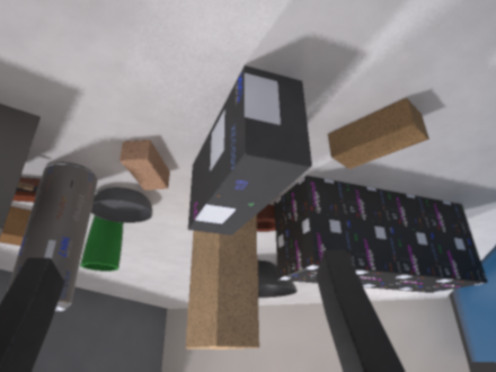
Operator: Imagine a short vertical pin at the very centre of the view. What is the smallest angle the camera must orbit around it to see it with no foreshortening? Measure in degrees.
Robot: 26
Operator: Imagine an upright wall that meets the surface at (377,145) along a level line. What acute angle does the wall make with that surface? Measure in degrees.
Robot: 88
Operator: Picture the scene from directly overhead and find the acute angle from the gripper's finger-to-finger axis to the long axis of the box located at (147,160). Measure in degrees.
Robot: 80
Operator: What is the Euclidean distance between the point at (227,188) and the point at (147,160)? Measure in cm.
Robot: 9.7
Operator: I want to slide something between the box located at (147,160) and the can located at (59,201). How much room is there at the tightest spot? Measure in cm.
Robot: 5.2
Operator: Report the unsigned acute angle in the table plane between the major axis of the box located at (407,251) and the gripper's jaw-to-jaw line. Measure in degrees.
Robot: 18
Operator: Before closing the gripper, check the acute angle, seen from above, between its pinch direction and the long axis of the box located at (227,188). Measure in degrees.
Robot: 72
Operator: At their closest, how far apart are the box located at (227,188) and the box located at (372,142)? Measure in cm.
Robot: 5.2
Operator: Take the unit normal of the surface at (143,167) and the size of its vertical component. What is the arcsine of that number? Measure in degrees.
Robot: 89
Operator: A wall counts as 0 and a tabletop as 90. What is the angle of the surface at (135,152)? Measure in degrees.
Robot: 0
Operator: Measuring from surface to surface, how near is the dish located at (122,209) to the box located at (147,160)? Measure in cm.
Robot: 4.1
